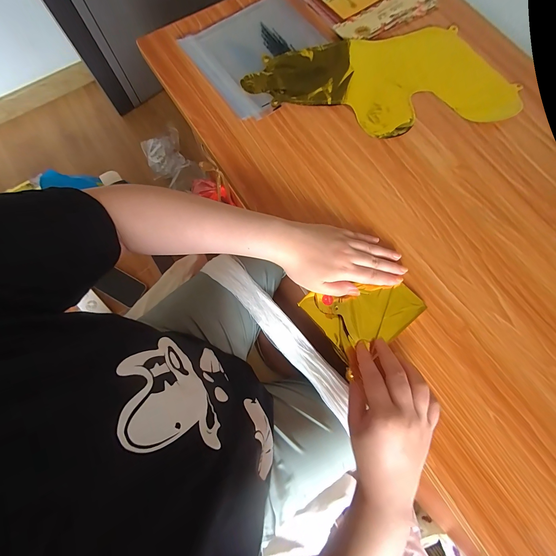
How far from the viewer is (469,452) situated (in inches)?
12.33

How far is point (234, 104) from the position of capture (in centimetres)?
42.7

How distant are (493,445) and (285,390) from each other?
35.3cm

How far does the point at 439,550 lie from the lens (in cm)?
70.3

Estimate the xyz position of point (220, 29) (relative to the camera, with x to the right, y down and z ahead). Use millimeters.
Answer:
(-99, -429, 465)

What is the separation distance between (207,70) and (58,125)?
1.395 m

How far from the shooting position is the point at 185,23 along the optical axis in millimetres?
472

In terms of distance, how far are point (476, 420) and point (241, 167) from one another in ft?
1.467

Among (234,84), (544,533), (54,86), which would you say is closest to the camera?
(544,533)

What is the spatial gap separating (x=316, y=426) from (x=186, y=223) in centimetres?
42.3

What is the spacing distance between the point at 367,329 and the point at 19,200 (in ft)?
1.315

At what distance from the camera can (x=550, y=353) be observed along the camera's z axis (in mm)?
338

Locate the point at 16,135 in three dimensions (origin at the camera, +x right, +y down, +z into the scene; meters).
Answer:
(-1.300, -0.708, 1.335)

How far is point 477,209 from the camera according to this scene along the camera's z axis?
383mm

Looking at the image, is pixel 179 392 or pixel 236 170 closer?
pixel 179 392

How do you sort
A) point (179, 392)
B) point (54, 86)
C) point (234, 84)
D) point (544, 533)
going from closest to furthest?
point (179, 392) → point (544, 533) → point (234, 84) → point (54, 86)

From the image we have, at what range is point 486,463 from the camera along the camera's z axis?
1.022ft

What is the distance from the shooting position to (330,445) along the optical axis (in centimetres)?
48.5

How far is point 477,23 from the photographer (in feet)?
1.531

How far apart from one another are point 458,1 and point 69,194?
705 mm

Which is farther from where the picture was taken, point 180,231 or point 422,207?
point 422,207

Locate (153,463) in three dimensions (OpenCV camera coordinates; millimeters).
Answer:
(-99, 147, 214)

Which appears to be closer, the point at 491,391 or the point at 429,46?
the point at 491,391
